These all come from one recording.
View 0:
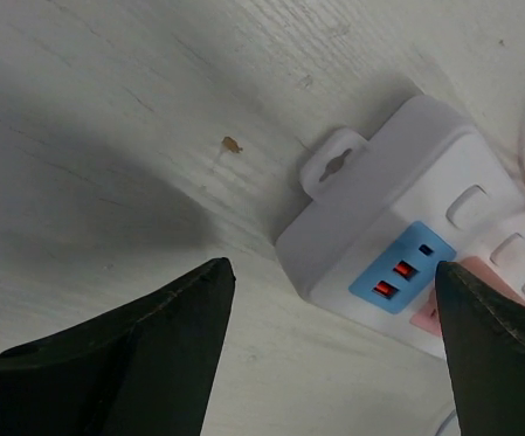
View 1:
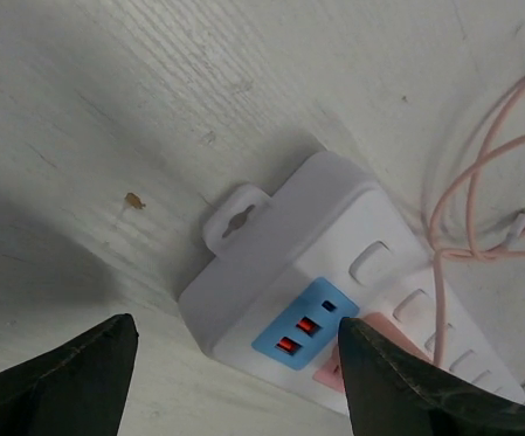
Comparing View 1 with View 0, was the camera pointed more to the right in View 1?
Yes.

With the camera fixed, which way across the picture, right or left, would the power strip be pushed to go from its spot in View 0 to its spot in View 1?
Left.

